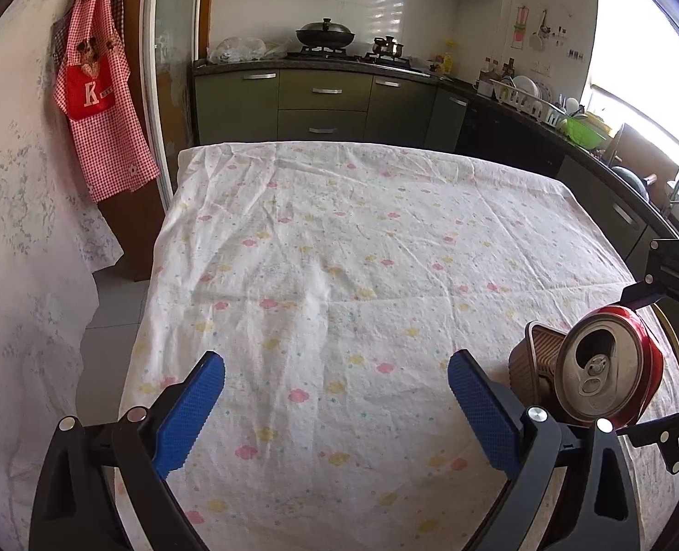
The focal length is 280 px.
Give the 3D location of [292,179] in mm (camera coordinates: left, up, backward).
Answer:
(46, 96, -268)

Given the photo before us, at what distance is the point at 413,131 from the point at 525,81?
0.766m

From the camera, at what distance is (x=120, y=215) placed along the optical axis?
2.417ft

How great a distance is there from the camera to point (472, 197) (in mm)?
308

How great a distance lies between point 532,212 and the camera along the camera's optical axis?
31.5cm

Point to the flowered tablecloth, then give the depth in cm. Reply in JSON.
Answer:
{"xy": [335, 251], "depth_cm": 20.6}

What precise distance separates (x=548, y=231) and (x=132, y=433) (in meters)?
0.413

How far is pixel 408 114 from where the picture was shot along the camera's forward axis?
1.347 metres

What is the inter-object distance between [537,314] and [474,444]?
12.5 cm

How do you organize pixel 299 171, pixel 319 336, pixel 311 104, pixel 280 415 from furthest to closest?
pixel 311 104 → pixel 299 171 → pixel 319 336 → pixel 280 415

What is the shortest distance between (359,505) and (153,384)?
0.118 meters

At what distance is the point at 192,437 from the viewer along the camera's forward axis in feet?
0.238

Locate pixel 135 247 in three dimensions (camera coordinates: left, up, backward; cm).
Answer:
(75.4, 10.8, -84.8)

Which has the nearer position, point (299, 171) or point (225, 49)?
point (299, 171)

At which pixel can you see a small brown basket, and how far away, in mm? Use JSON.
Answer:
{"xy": [535, 366], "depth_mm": 115}

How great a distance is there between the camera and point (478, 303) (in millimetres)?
186

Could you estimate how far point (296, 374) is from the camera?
135 mm

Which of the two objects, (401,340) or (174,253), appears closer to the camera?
(401,340)

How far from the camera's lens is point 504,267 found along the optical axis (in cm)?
22.0

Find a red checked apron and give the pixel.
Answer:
(101, 96)
